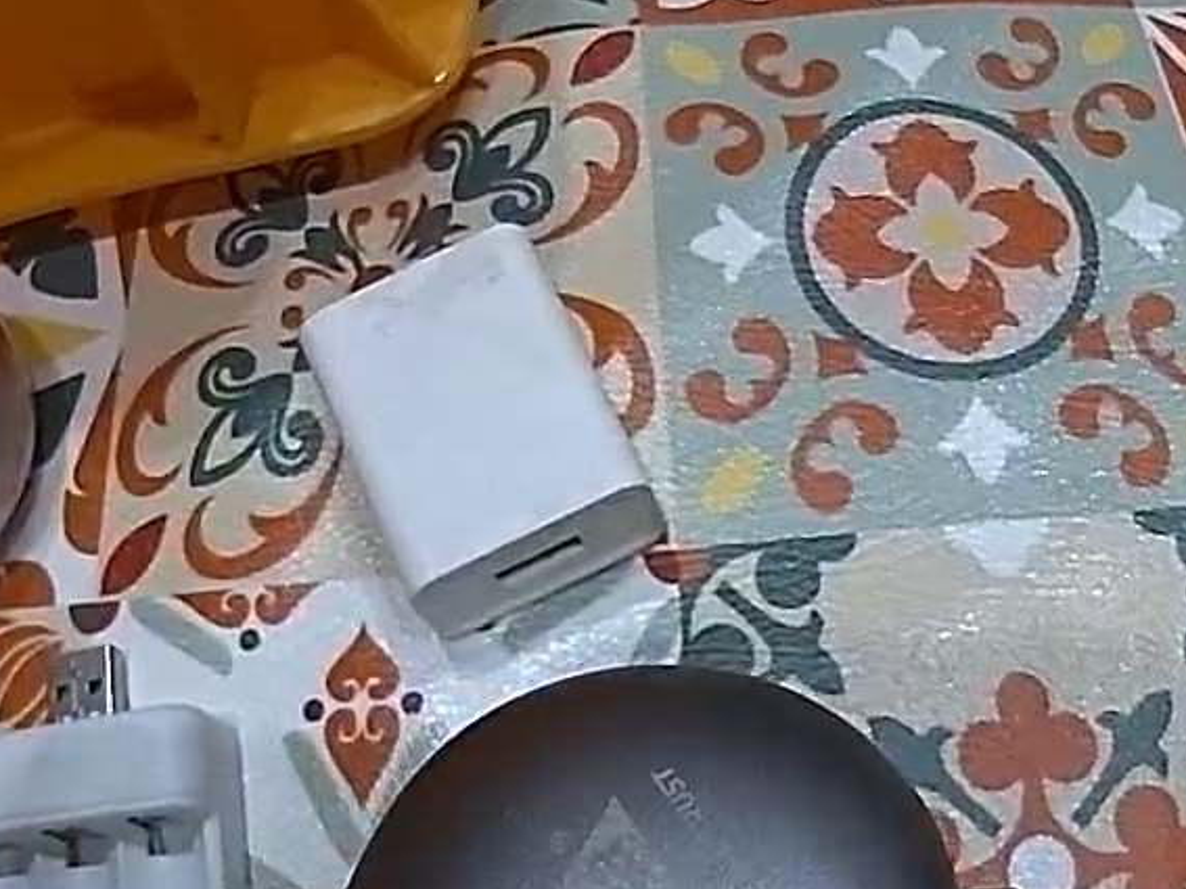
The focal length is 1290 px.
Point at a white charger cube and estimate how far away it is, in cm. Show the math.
Location: (494, 463)
Opposite edges: (397, 271), (556, 589)
Apparent size = √((556 − 397)² + (589 − 271)²) = 356 px
True size ≈ 5.0 cm
Depth = focal length × true size / apparent size = 1290 × 5.0 / 356 = 18.1 cm
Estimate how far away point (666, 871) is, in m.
0.100
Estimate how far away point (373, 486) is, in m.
0.169
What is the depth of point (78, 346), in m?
0.208
